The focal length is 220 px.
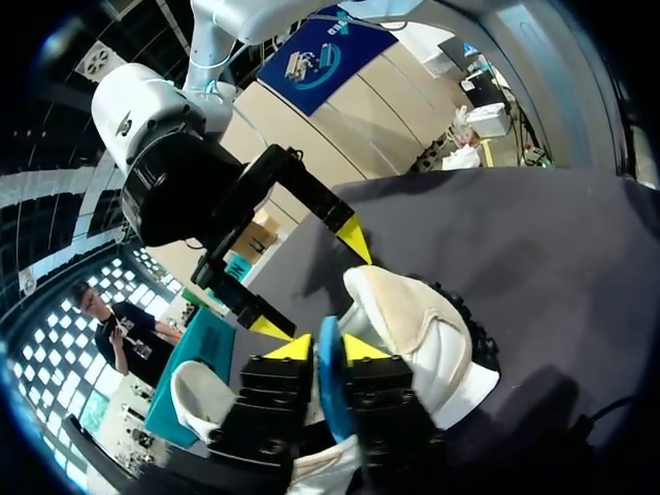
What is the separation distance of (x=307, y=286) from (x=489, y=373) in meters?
0.385

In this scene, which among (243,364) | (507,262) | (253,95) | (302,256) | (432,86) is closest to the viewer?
(507,262)

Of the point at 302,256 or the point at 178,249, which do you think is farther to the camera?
the point at 178,249

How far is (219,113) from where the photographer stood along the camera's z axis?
0.228m

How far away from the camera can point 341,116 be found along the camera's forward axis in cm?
182.7

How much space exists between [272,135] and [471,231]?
202.8 cm

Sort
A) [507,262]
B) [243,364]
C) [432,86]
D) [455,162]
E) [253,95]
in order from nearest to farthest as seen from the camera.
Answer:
[507,262] < [243,364] < [455,162] < [253,95] < [432,86]

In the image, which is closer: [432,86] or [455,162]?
[455,162]

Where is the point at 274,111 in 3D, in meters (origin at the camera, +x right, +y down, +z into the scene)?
(-0.498, -1.314, 1.685)

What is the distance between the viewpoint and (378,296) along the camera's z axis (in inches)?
3.47

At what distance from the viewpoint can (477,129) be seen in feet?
4.934

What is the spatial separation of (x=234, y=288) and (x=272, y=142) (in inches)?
79.26

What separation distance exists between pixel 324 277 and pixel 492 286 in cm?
30.9

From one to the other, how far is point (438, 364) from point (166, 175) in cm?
15.2

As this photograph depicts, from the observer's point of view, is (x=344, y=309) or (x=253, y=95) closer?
(x=344, y=309)

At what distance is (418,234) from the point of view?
0.927 ft

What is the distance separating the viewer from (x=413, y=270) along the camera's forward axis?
24.8cm

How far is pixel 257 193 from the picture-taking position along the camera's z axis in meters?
0.145

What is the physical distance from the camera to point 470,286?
0.170 metres

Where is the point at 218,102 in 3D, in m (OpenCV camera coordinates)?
(-0.157, -0.214, 0.227)

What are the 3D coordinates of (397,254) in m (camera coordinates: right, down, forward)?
(0.096, 0.002, 0.293)

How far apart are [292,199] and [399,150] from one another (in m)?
1.264

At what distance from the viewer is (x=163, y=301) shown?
4.933m
